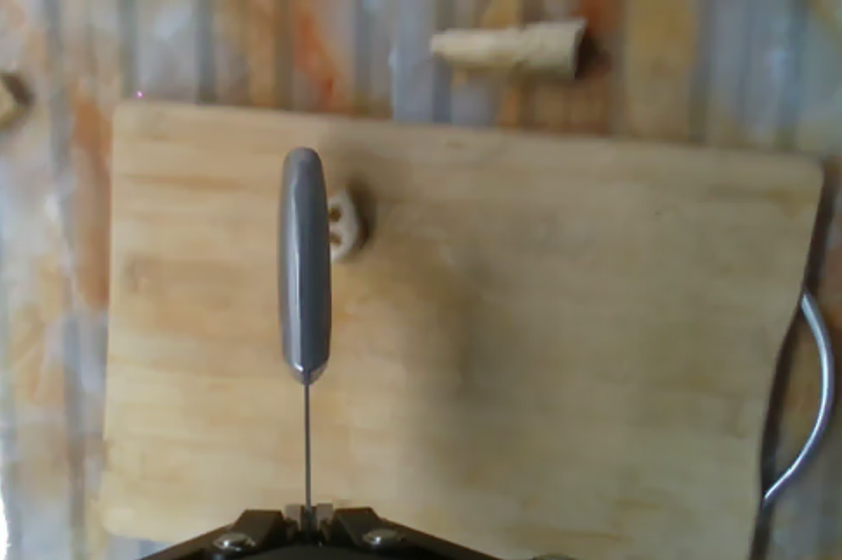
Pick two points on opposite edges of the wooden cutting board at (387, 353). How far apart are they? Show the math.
Physical span: about 33.0 cm
Edge pixels: (109, 328), (768, 389)
Apparent span = sqrt((768 - 109)^2 + (389 - 328)^2) = 662 px
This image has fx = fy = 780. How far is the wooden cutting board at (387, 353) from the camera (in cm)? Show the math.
Depth = focal length * physical span / apparent span = 780 * 33.0 / 662 = 38.9 cm
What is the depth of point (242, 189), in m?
0.39
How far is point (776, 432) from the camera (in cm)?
39.4
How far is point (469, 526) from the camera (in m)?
0.41
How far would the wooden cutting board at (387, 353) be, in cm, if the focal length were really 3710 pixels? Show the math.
Depth = focal length * physical span / apparent span = 3710 * 33.0 / 662 = 184.9 cm
